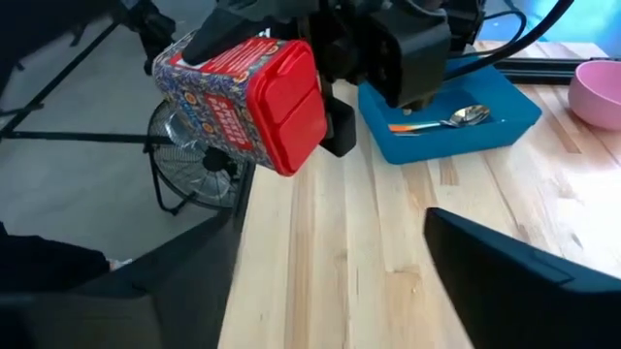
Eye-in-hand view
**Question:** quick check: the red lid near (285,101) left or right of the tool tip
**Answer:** Left.

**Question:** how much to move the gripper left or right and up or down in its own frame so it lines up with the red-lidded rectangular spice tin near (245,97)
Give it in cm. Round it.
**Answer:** Left by 4 cm / up by 4 cm.

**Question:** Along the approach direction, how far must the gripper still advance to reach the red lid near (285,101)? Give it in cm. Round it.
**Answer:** 6 cm.

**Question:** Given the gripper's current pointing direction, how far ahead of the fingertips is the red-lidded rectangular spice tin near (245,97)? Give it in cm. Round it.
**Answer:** 5 cm.

